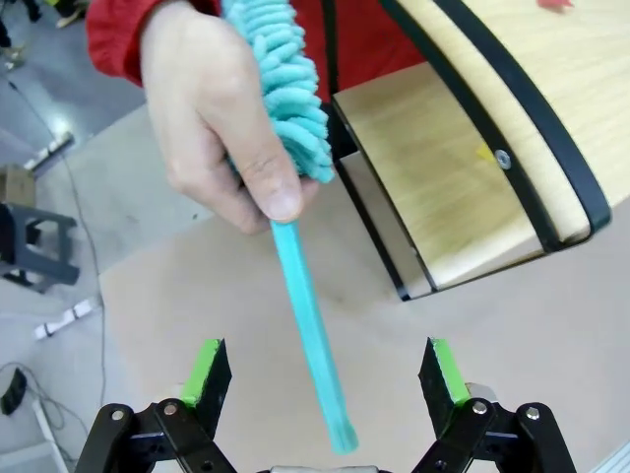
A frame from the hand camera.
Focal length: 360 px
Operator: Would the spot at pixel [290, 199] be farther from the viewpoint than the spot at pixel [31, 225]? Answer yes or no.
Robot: No
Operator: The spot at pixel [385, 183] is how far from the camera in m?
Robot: 0.30 meters
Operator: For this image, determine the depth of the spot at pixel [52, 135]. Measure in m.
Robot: 1.61 meters
